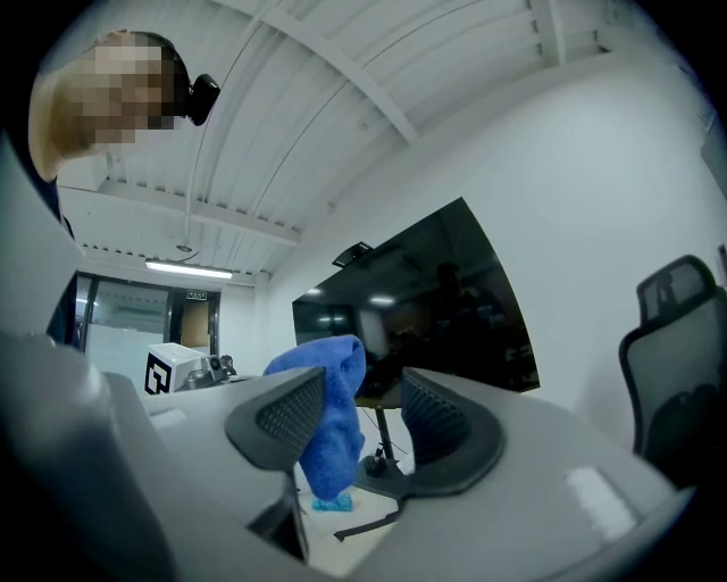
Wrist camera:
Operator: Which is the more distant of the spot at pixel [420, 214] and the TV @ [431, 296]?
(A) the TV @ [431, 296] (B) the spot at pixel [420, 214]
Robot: (B) the spot at pixel [420, 214]
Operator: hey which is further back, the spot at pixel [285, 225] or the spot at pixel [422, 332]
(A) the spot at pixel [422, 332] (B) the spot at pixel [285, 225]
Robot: (B) the spot at pixel [285, 225]
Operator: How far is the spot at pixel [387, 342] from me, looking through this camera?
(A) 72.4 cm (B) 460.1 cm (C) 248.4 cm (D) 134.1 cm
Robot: (A) 72.4 cm
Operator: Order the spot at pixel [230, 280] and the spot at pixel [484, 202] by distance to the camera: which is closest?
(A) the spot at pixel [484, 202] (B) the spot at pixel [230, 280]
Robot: (A) the spot at pixel [484, 202]
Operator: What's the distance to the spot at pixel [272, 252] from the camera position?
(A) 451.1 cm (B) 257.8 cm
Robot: (B) 257.8 cm
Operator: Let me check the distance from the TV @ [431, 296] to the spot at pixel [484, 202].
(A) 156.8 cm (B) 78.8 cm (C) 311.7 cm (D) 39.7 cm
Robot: (B) 78.8 cm
